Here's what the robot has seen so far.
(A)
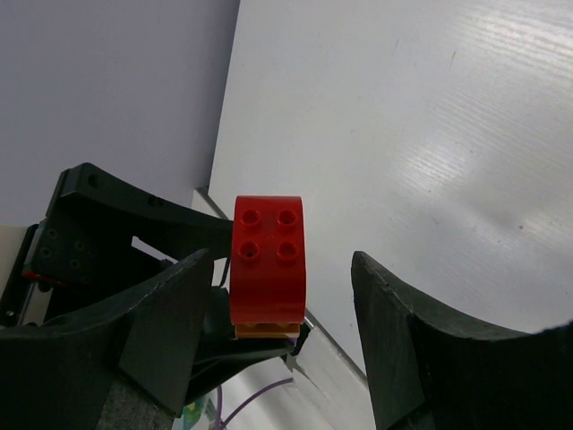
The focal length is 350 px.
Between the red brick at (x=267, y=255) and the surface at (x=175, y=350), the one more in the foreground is the surface at (x=175, y=350).
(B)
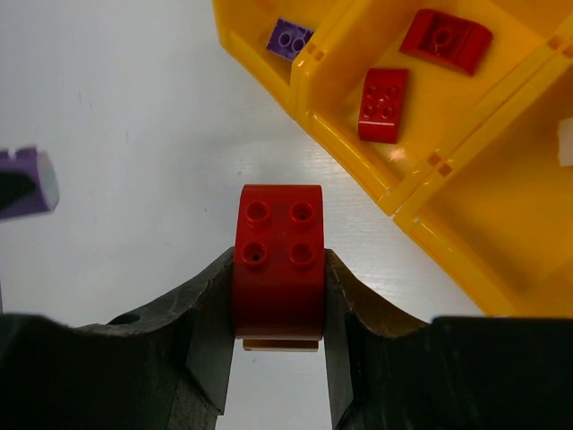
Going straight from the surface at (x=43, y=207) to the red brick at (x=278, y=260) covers 177 mm.
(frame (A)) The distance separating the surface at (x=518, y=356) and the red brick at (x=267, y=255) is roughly 126 mm.
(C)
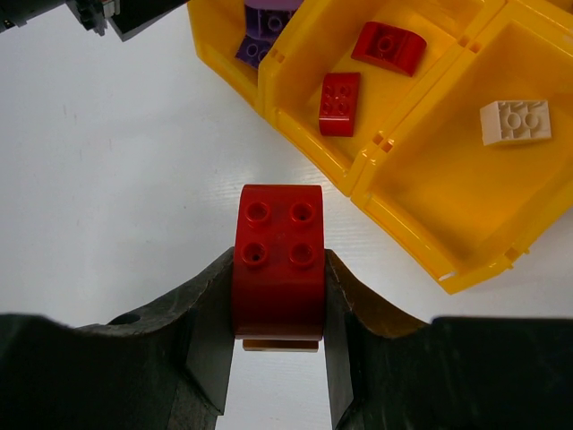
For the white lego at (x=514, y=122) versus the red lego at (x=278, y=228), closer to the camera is the red lego.
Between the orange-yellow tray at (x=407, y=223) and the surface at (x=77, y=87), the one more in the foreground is the orange-yellow tray at (x=407, y=223).
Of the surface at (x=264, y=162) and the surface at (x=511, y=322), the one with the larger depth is the surface at (x=264, y=162).
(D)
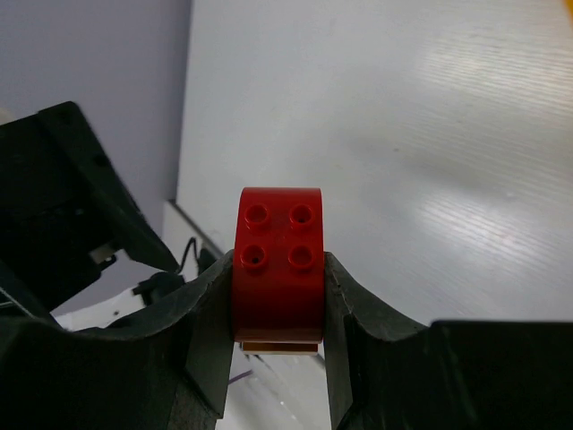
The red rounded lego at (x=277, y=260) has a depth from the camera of 121 mm.
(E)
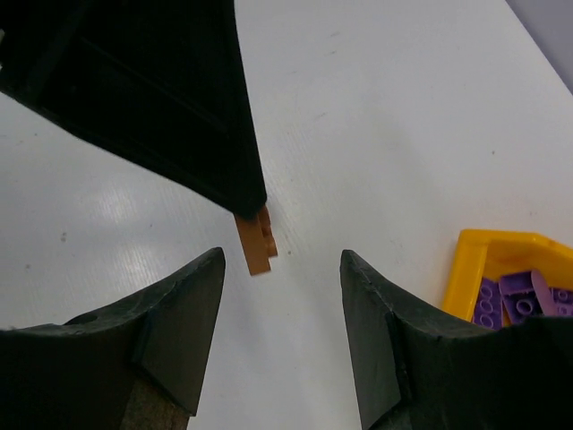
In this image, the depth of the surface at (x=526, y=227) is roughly 387 mm.
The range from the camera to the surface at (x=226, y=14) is 99 mm.
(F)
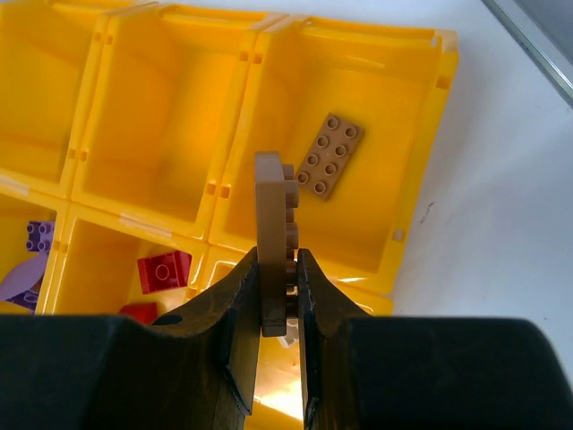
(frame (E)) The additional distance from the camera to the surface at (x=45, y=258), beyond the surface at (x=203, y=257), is 206 mm.
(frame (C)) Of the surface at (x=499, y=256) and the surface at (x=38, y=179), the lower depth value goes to the surface at (x=499, y=256).
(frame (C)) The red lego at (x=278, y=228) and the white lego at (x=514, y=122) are 245 mm apart.
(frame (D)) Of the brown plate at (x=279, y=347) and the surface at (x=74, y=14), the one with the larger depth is the surface at (x=74, y=14).
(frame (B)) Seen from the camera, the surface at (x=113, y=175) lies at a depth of 478 mm.
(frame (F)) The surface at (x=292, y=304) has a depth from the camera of 132 mm.
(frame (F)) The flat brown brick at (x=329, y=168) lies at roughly 276 mm from the camera.
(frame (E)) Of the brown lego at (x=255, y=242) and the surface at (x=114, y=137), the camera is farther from the brown lego at (x=255, y=242).
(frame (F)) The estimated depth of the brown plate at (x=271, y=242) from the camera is 122 mm.
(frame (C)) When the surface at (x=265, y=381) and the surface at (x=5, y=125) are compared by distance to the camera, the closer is the surface at (x=265, y=381).
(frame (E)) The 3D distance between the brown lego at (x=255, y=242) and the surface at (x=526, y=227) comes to 363 mm.
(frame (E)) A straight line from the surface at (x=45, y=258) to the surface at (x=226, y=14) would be 341 mm long.
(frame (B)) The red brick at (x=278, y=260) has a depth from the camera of 121 mm.
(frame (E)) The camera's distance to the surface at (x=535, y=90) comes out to 436 mm.
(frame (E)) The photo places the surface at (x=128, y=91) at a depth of 106 mm.
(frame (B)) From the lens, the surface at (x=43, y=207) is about 214 mm away.
